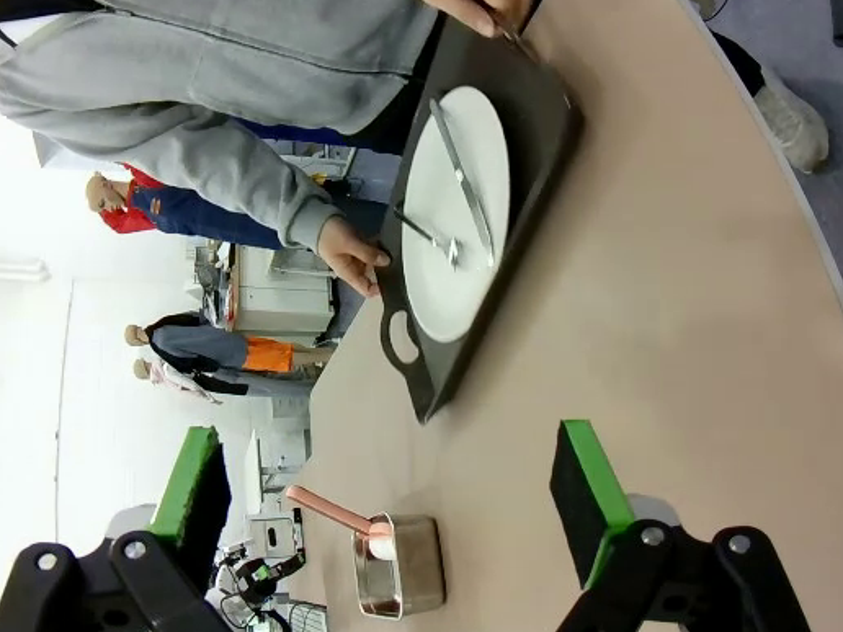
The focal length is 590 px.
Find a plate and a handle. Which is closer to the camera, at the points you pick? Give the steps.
Plate: at (443, 293), depth ≈ 59.7 cm
Handle: at (298, 494), depth ≈ 66.4 cm
Compare the depths: 59.7 < 66.4
Answer: plate
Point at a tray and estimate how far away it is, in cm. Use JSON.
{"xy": [541, 124], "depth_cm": 44.6}
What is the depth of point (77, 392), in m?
4.530
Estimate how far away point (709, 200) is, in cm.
30.6
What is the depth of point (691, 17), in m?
0.315
